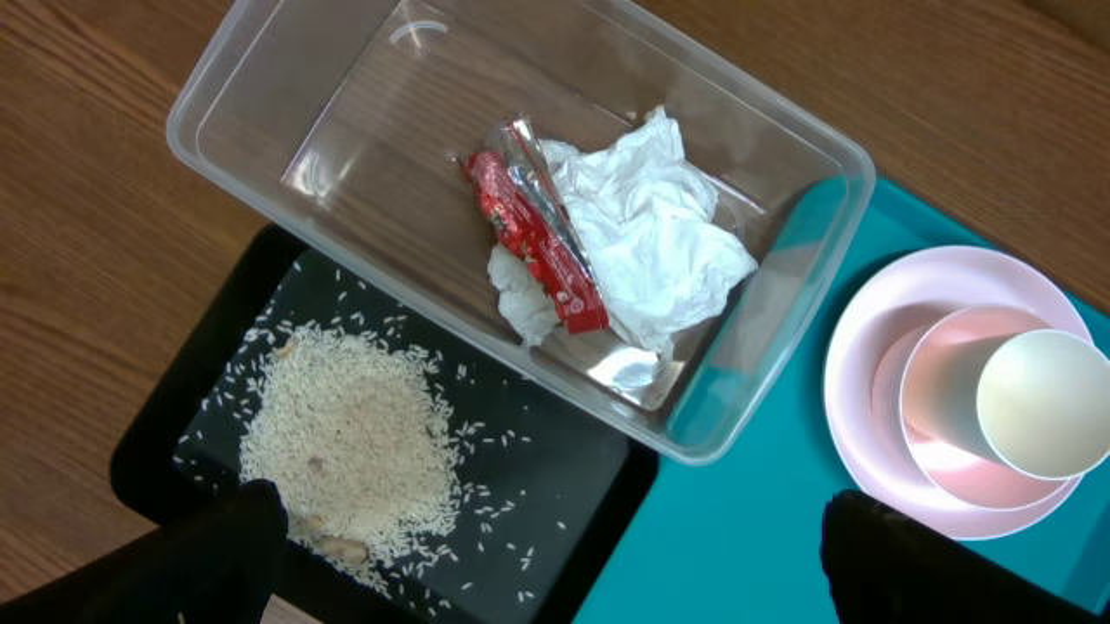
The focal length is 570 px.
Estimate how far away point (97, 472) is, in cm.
34.6
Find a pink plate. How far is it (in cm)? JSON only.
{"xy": [942, 279], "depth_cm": 37.2}
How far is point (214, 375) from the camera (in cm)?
34.8
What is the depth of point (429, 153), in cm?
37.2
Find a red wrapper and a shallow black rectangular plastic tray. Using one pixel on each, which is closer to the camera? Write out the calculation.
Red wrapper: at (522, 207), depth ~ 32.4 cm
Shallow black rectangular plastic tray: at (583, 470), depth ~ 36.2 cm
Compare the depths: 32.4 < 36.2
Answer: red wrapper
